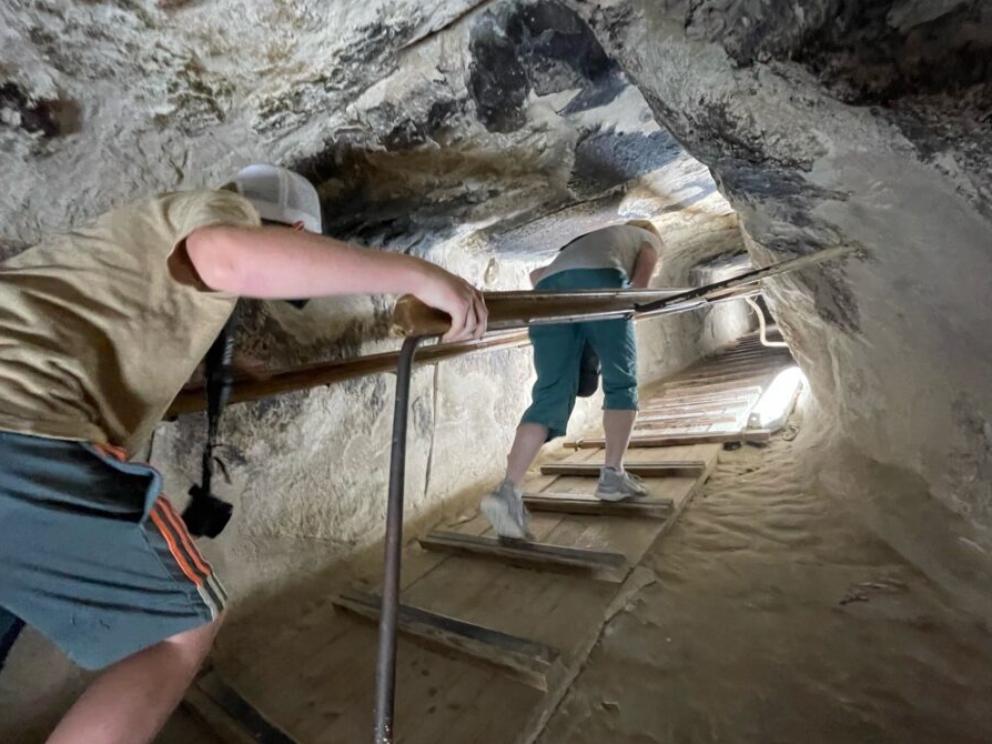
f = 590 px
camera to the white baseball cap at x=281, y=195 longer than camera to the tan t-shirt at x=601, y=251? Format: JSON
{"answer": false}
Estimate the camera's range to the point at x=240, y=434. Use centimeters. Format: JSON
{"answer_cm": 165.8}
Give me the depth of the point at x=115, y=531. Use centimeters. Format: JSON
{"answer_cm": 82.1}
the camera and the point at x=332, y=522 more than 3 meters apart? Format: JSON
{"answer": false}
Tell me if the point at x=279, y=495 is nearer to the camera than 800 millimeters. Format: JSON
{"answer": false}
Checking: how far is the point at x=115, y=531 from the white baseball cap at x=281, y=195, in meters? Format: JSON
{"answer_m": 0.783}
